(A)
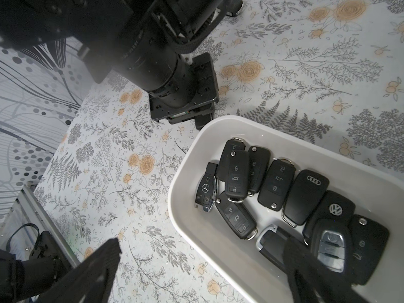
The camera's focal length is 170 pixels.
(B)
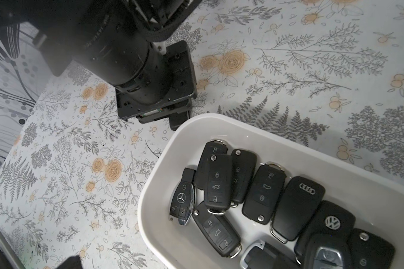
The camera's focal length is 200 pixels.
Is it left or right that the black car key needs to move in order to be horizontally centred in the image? left
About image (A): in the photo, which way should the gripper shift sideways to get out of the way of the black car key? left
